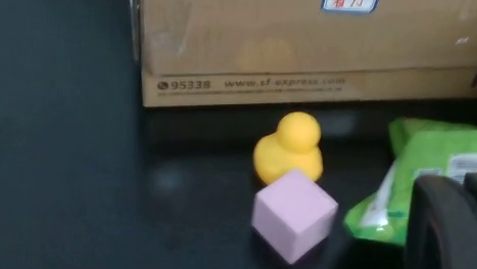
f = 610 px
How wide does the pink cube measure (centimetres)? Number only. 4.7
